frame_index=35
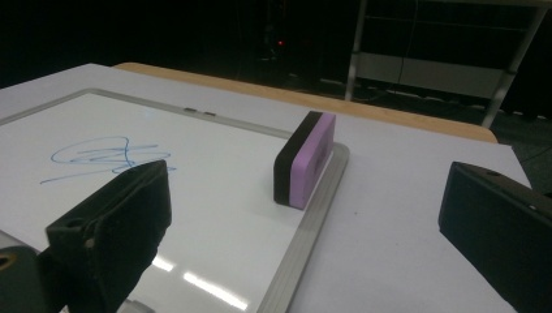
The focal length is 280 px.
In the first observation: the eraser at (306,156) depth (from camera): 24 cm
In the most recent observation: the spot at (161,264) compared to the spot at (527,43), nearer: the spot at (161,264)
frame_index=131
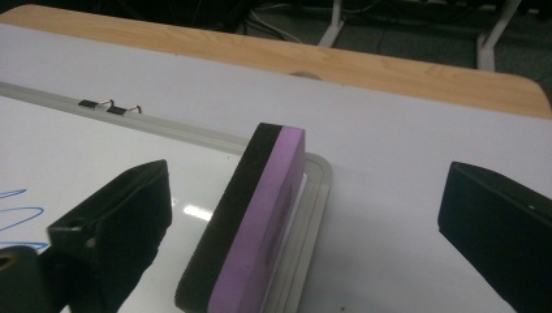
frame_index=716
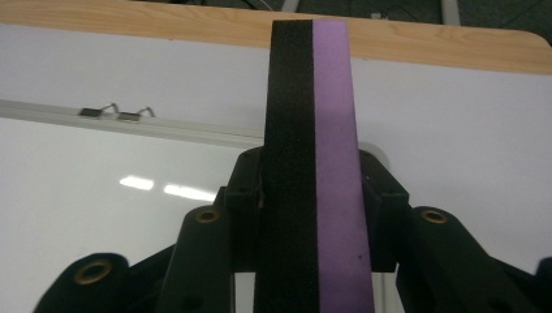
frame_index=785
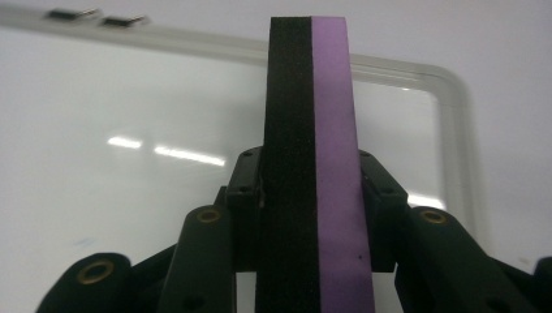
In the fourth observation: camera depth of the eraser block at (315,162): 9 cm
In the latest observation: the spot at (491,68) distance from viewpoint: 17 cm
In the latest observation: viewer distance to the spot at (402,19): 19 cm
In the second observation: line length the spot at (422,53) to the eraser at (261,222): 164 cm
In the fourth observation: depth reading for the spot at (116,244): 12 cm
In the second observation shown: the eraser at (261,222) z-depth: 13 cm
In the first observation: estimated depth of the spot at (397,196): 29 cm
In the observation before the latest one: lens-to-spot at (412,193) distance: 20 cm
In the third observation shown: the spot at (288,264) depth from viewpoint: 8 cm
